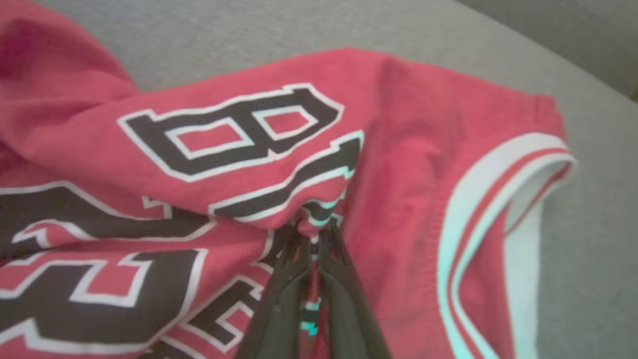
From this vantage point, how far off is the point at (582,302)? I'd estimate 4.7 inches.
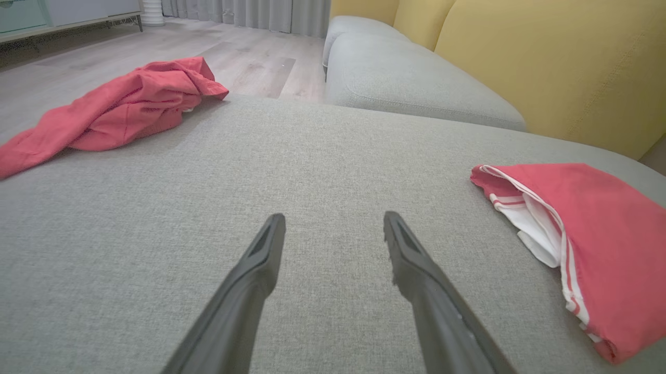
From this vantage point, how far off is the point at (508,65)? I'd estimate 34.9 inches.
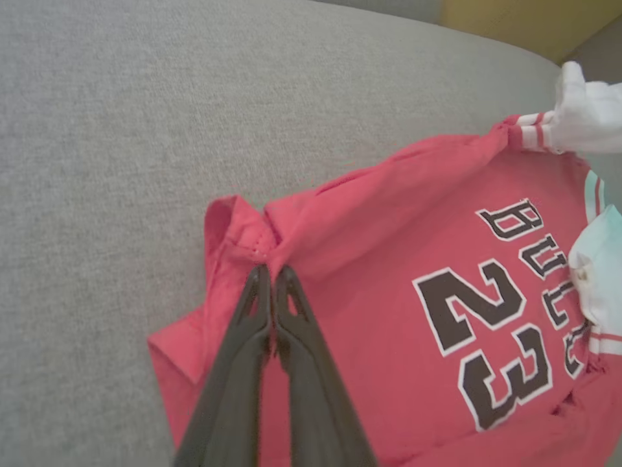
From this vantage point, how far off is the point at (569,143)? I'd estimate 10.1 inches.
